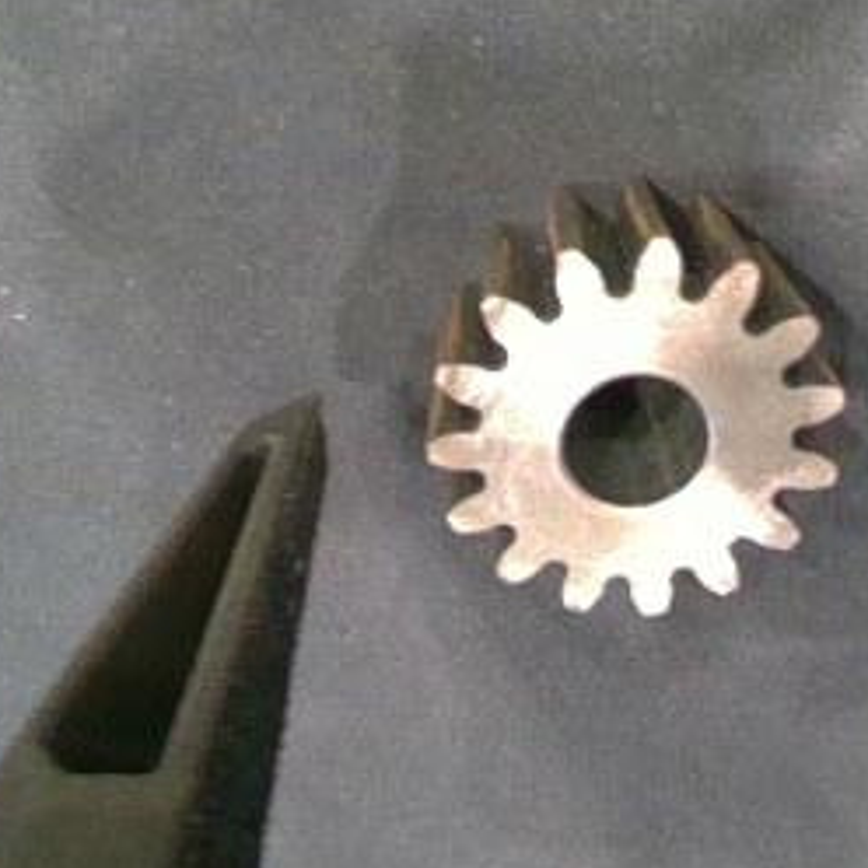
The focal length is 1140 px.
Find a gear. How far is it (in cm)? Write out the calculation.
Position in the image: (642, 463)
Opposite edges: (434, 380), (828, 417)
Size in pixels = √((828 − 434)² + (417 − 380)²) = 396 px
True size ≈ 4.0 cm
Depth = focal length × true size / size in pixels = 1140 × 4.0 / 396 = 11.5 cm
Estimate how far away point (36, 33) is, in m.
0.12
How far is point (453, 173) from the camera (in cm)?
13.0
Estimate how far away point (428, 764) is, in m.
0.17
